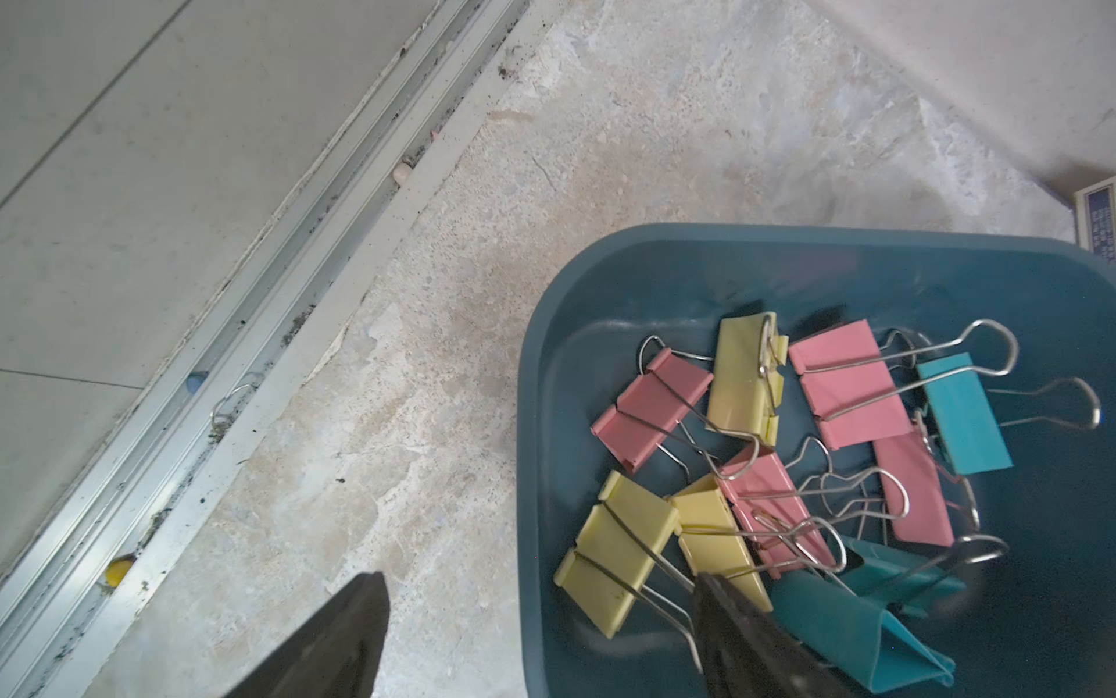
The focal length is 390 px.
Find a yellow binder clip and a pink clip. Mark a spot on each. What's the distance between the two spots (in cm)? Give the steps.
Yellow binder clip: pixel (746, 394), depth ~ 16.9 cm
Pink clip: pixel (645, 401), depth ~ 17.3 cm
Difference across the image ~ 4.3 cm
Depth difference = 17.3 - 16.9 = 0.4 cm
Distance = sqrt(difference across the image**2 + depth difference**2) = sqrt(4.3**2 + 0.4**2) = 4.3 cm
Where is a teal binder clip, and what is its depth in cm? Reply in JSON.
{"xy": [843, 626], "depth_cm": 13.9}
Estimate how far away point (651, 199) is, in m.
0.185
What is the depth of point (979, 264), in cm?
14.6
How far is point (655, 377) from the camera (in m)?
0.175
